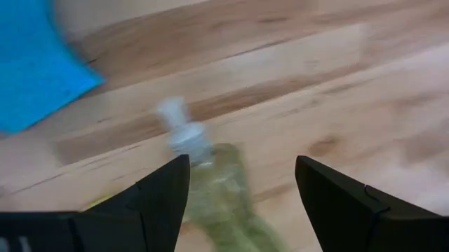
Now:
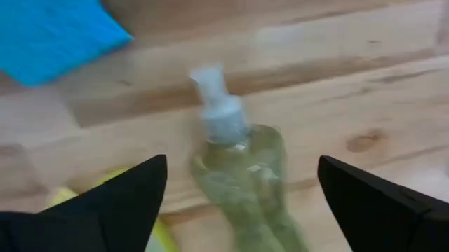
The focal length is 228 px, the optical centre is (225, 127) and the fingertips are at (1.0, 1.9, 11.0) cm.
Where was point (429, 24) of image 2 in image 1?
[353, 43]
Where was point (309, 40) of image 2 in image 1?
[259, 66]
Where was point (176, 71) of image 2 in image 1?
[145, 104]
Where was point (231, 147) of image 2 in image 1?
[198, 166]
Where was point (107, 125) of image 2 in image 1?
[87, 160]
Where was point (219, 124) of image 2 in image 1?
[185, 147]
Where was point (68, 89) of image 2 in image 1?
[49, 132]
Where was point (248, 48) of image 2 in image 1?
[207, 78]
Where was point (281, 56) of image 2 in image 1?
[236, 82]
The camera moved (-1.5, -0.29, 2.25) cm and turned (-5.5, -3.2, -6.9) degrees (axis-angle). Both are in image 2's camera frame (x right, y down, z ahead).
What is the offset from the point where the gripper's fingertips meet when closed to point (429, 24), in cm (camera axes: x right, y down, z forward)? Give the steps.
Match in image 1: (353, 43)
Lens distortion: small
Corrected for the turn = (353, 43) rotated by (5.5, 3.2, 6.9) degrees = (387, 32)
Disparity in x = 387 - 429 = -42 px
Pixels from centre = 387 - 225 = 162 px
Depth = (focal length × move right - pixels from centre × move ahead) / disparity = (228 × (-1.5) - 162 × 2.25) / (-42) = (-342 - 364.5) / (-42) = -706.5 / (-42) = 16.8 cm
Right of the camera ≈ 15.2 cm
Down from the camera ≈ -7.8 cm
From the fingertips = (right, down, depth) - fingertips = (15.2, -7.8, 16.8) - (1.0, 1.9, 11.0) = (14.2, -9.7, 5.8) cm
Is that point where the fingertips would close? no
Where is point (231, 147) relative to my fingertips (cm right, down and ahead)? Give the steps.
Match in image 1: (198, 166)
Lens distortion: small
Corrected for the turn = (198, 166) rotated by (5.5, 3.2, 6.9) degrees = (208, 141)
Disparity in x = 208 - 231 = -23 px
Pixels from centre = 208 - 225 = -17 px
Depth = (focal length × move right - pixels from centre × move ahead) / disparity = (228 × (-1.5) - (-17) × 2.25) / (-23) = (-342 - (-38.25)) / (-23) = -303.75 / (-23) = 13.2 cm
Right of the camera = (x - centre x) × depth / focal length = (231 - 225) × 13.2 / 228 = 0.3 cm
Down from the camera = (y - centre y) × depth / focal length = (147 - 127) × 13.2 / 228 = 1.2 cm
From the fingertips = (right, down, depth) - fingertips = (0.3, 1.2, 13.2) - (1.0, 1.9, 11.0) = (-0.7, -0.7, 2.2) cm
Is that point where the fingertips would close? no
